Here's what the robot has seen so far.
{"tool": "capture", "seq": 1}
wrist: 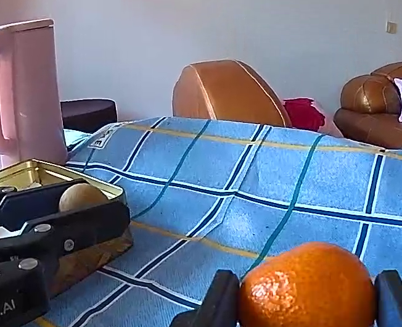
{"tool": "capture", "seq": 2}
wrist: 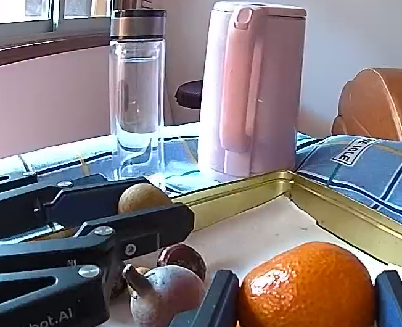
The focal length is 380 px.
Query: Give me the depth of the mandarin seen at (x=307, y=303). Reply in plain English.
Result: I'd estimate 96mm.
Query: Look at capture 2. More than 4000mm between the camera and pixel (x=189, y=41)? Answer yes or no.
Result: No.
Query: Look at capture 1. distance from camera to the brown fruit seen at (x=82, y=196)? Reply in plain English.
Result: Close to 183mm.
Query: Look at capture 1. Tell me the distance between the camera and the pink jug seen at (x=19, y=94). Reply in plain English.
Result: 487mm or so.
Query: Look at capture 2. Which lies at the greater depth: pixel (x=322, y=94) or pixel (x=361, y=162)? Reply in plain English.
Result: Looks like pixel (x=322, y=94).
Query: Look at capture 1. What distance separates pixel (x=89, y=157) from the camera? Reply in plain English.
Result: The camera is 539mm from pixel (x=89, y=157).
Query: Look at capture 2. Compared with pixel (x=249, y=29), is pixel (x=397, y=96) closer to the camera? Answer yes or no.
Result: No.
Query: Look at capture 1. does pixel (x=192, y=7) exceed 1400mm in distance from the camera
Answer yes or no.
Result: Yes.
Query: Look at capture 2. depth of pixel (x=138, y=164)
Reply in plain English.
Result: Somewhere near 441mm.
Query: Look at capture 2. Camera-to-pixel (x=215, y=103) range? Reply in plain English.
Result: The depth is 471mm.
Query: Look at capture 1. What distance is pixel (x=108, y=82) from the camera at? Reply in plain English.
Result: 2542mm or so.
